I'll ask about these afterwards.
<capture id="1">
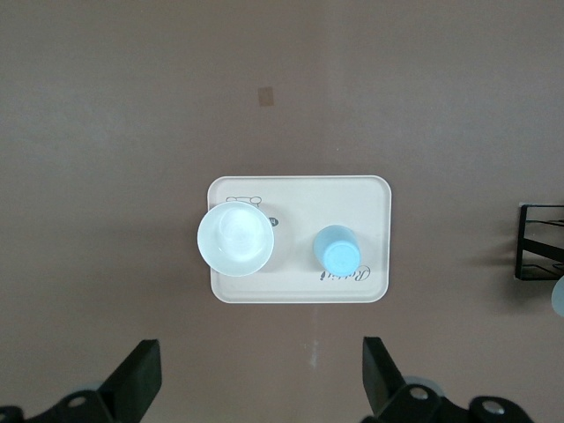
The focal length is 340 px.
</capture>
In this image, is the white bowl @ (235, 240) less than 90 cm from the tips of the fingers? Yep
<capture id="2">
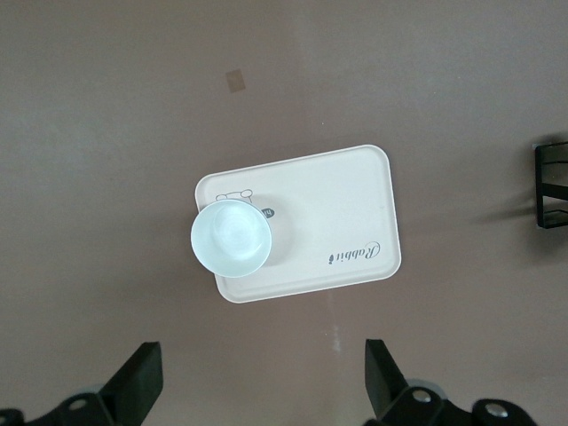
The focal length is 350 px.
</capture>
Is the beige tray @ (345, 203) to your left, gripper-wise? Nope
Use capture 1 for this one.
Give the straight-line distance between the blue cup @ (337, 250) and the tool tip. ~34.7 cm
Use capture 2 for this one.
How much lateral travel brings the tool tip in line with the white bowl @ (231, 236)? 7.9 cm left
